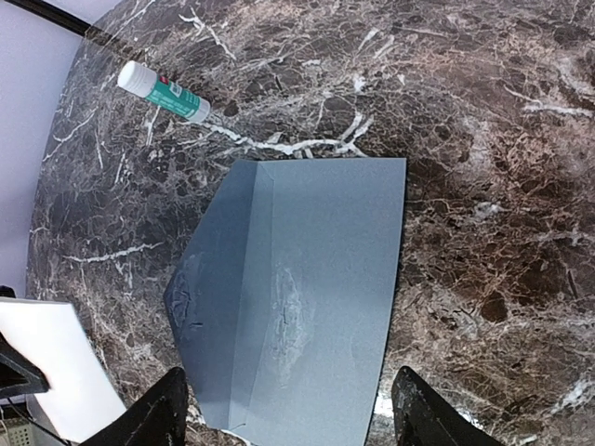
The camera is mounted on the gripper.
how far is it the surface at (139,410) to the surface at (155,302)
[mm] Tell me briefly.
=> About 235 mm.
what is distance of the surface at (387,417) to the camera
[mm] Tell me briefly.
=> The camera is 165 mm from the surface at (387,417).
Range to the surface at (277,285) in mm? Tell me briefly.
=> Its depth is about 216 mm.
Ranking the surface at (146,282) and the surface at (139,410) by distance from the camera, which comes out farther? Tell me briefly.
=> The surface at (146,282) is deeper.
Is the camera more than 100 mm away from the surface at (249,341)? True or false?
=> true
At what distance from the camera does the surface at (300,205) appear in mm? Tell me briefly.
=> Depth: 213 mm.
